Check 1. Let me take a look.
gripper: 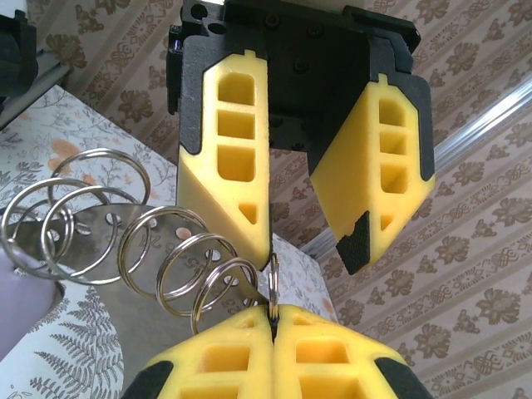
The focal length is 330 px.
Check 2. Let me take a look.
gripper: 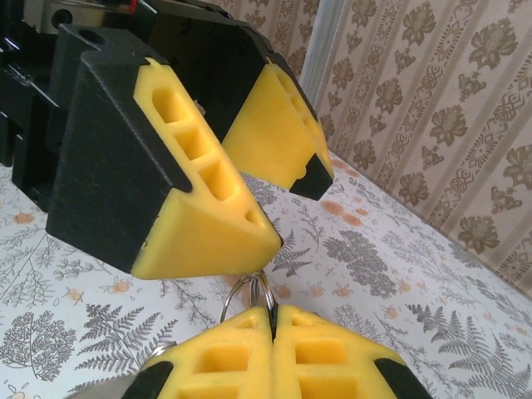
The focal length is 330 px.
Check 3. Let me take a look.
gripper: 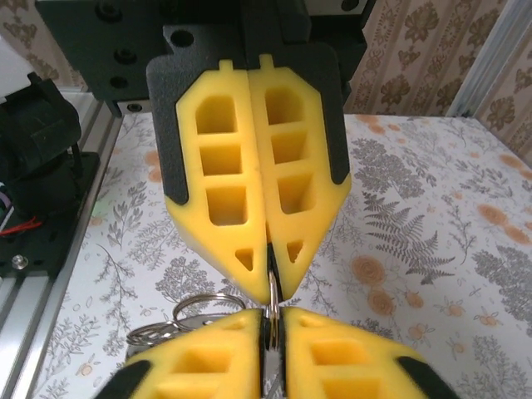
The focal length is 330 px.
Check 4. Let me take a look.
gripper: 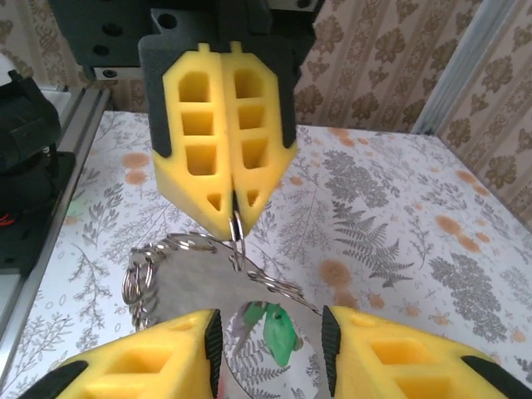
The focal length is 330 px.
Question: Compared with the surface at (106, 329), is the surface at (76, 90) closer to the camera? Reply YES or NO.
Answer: NO

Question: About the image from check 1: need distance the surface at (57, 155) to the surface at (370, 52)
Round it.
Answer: 18 inches

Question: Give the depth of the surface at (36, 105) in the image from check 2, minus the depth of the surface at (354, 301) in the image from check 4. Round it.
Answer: -11 inches

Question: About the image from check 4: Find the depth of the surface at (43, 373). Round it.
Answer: 11 inches

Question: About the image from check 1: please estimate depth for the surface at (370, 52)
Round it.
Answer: 5 inches

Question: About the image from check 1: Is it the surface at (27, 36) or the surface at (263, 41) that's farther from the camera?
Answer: The surface at (27, 36)

